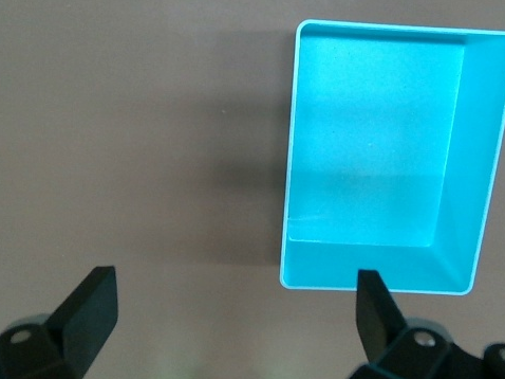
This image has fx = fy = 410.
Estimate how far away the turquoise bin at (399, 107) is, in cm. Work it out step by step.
Real size ≈ 25.2 cm
Opposite edges: (289, 152), (495, 166)
Size in the image = √((495 − 289)² + (166 − 152)²) = 206 px
Depth = focal length × real size / size in the image = 410 × 25.2 / 206 = 50.2 cm
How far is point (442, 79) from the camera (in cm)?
54.1
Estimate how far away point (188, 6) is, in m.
0.52
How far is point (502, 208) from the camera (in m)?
0.58
